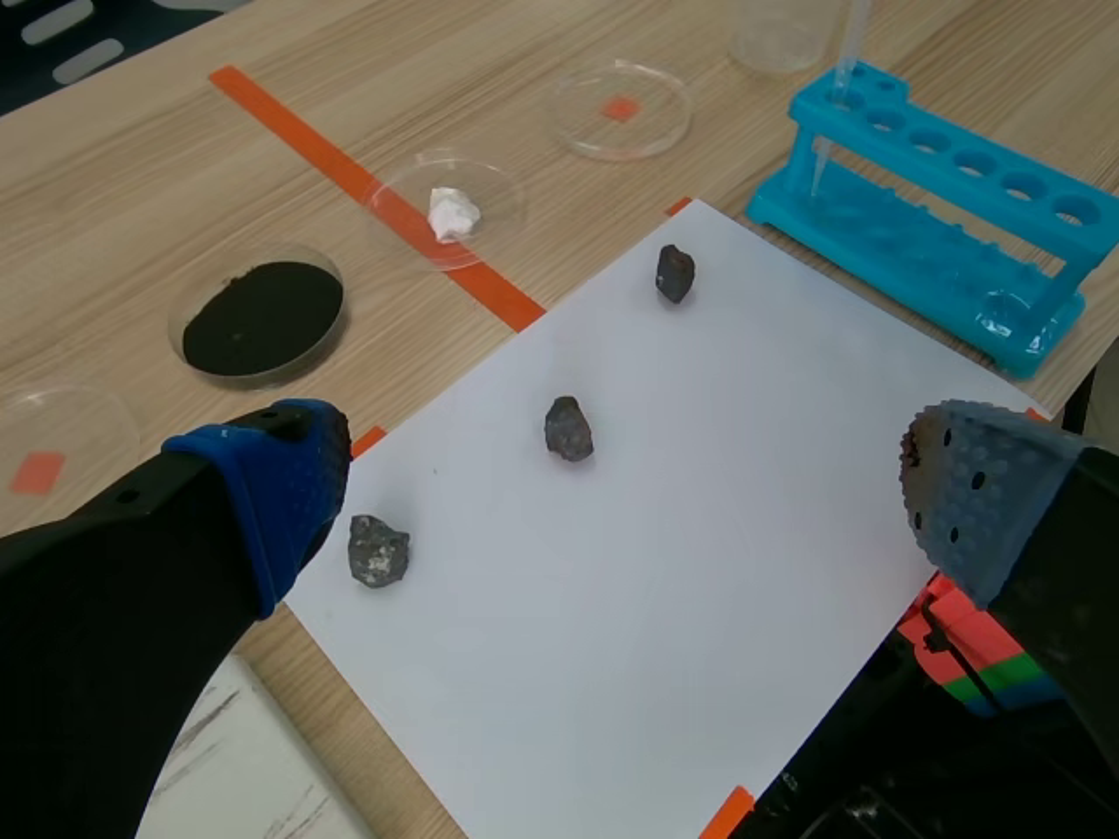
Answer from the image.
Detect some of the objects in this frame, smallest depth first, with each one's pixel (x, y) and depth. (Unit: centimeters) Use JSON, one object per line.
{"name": "gray rock", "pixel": [378, 554], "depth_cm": 26.9}
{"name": "white paper sheet", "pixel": [607, 582], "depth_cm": 27.7}
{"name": "gray rock", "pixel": [567, 432], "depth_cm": 29.6}
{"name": "plastic pipette", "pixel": [855, 30], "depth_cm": 29.8}
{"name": "petri dish", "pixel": [62, 444], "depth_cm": 32.0}
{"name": "blue test tube rack", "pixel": [1007, 308], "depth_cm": 32.5}
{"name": "gray rock", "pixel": [675, 268], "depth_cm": 33.9}
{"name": "black powder", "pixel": [266, 318], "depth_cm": 35.3}
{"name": "petri dish", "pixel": [264, 317], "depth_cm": 35.4}
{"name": "white crumpled piece", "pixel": [453, 215], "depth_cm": 37.3}
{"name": "petri dish", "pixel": [397, 205], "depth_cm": 39.8}
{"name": "petri dish", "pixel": [619, 109], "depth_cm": 43.9}

